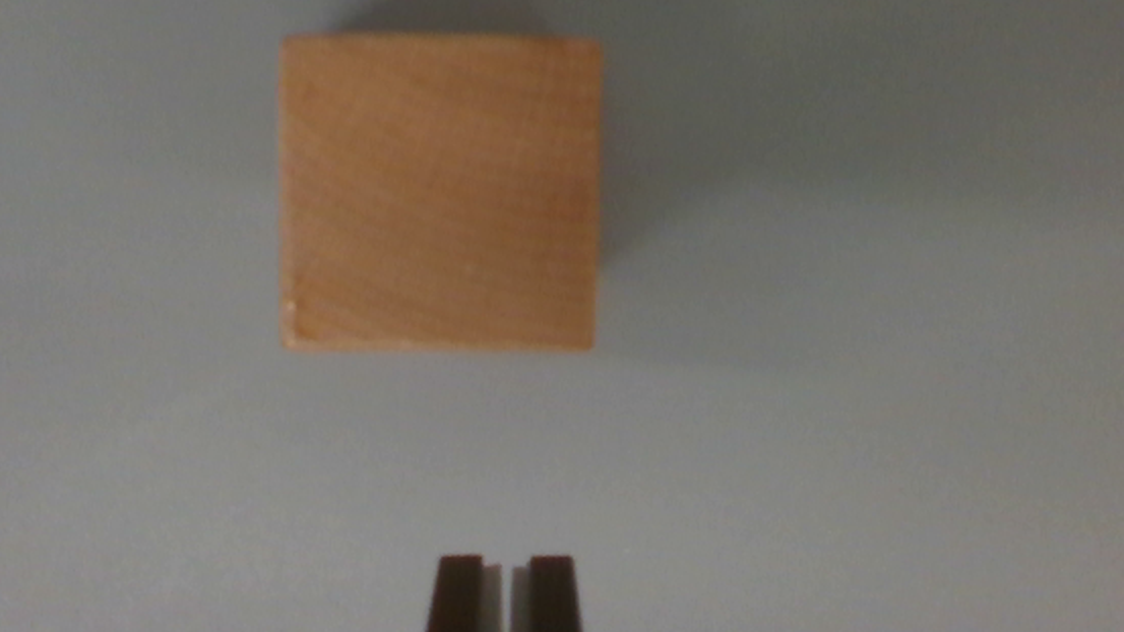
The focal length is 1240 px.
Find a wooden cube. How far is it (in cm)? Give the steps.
Location: (442, 155)
Edge pixels: (281, 192), (596, 192)
Size in the image = 596 - 281 = 315 px
Physical size ≈ 4.3 cm
Distance = focal length · physical size / size in the image = 1240 · 4.3 / 315 = 16.9 cm
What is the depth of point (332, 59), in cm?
16.6
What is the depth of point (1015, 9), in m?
0.215
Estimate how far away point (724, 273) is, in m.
0.215
